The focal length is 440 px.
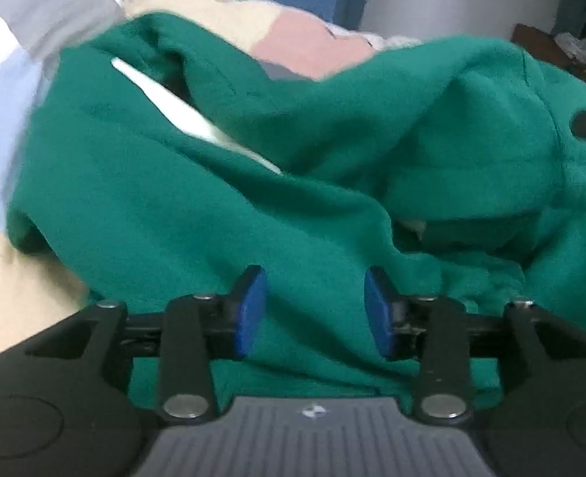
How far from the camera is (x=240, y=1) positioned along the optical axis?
58.7cm

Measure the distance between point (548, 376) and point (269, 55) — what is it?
50.2 centimetres

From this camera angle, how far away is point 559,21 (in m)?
1.847

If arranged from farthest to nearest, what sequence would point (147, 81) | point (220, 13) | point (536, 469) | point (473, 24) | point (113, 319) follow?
1. point (473, 24)
2. point (220, 13)
3. point (147, 81)
4. point (113, 319)
5. point (536, 469)

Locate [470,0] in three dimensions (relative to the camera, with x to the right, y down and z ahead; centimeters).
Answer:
(95.2, -125.0, 193.8)

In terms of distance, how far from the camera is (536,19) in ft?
6.331

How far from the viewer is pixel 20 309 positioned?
0.786 ft

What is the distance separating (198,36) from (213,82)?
0.069 m

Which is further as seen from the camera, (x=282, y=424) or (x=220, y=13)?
(x=220, y=13)

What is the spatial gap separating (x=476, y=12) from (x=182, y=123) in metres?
2.315

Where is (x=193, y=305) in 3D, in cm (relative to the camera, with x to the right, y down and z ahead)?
(-2.4, 1.6, 10.1)

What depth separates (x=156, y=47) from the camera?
1.018ft

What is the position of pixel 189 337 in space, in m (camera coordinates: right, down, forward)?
(-0.021, 0.020, 0.085)

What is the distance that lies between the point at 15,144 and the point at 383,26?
2238 mm

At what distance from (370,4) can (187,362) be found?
2375 mm

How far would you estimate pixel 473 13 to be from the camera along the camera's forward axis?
6.530ft

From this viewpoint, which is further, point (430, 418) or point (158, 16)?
point (158, 16)

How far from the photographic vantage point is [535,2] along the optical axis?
1858 millimetres

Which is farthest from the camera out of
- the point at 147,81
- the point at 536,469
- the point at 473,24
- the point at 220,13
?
the point at 473,24

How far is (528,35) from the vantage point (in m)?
1.898

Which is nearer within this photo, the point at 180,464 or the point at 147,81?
the point at 180,464

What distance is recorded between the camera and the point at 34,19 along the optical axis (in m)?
0.344

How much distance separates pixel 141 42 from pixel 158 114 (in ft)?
0.329
